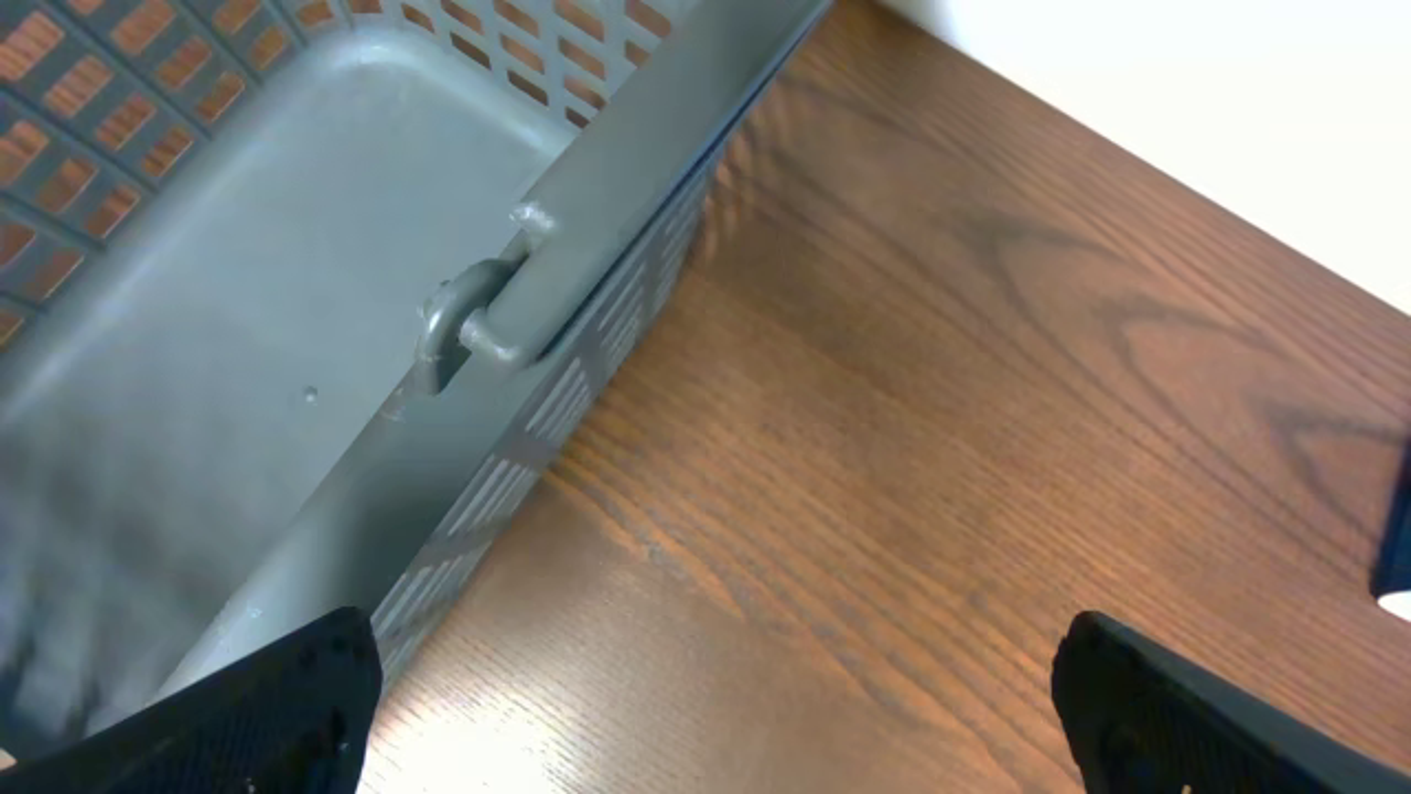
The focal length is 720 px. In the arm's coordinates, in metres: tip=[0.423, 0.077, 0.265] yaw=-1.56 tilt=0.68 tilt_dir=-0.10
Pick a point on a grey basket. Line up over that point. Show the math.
Grey basket: at (340, 265)
Going straight down, the gripper lands at: (661, 584)
Gap right in the picture: about -0.173 m
Gap up in the picture: about 0.161 m
Picture right, in the arm's axes = (cos(yaw), sin(yaw)) = (cos(-1.56), sin(-1.56)) = (0.011, -1.000)
Picture up, in the arm's axes = (-sin(yaw), cos(yaw)) = (1.000, 0.011)
Move = gap right * picture right + gap up * picture up = -0.173 * (0.011, -1.000) + 0.161 * (1.000, 0.011) = (0.159, 0.175) m
New position = tip + move = (0.423, 0.077) + (0.159, 0.175) = (0.582, 0.252) m
Distance to move = sqrt(0.159^2 + 0.175^2) = 0.236 m
Lined up to begin with (within 0.02 m)? 0.236 >= 0.02, so no
